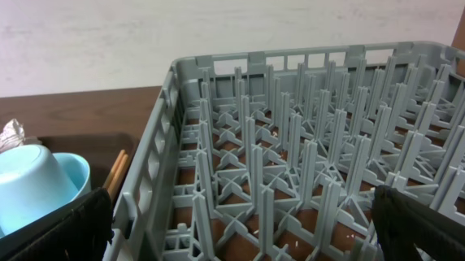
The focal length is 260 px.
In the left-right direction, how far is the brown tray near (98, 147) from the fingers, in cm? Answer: left 21.9
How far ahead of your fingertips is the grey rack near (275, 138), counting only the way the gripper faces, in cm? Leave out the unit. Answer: 27.1
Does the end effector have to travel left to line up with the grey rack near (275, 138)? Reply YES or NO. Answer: NO
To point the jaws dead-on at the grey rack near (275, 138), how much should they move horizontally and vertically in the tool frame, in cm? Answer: right 5.7, down 12.6
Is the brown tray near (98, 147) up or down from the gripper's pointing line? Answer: down
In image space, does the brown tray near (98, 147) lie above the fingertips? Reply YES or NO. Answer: YES
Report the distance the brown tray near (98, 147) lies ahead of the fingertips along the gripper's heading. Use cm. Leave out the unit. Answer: 28.0
